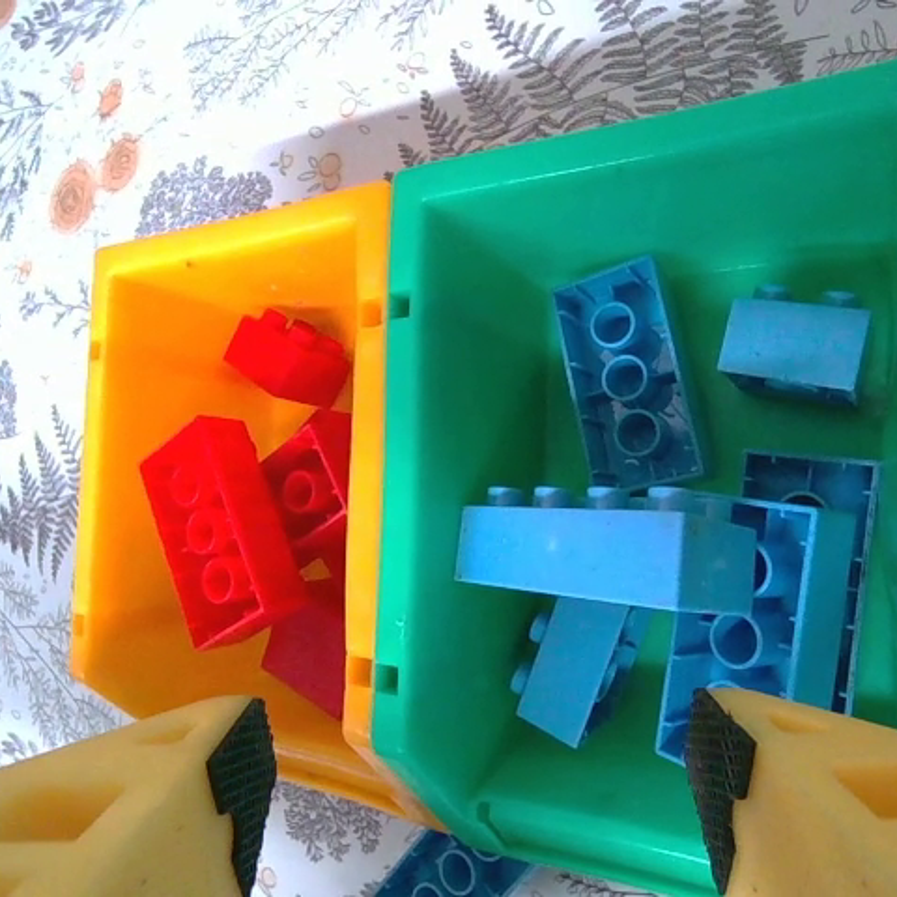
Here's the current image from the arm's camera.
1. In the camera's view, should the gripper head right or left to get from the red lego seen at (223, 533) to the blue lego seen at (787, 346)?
Right.
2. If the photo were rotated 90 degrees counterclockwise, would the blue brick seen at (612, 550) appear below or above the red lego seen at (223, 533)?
Above.
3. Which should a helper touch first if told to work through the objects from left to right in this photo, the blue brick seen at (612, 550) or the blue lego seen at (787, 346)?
The blue brick.
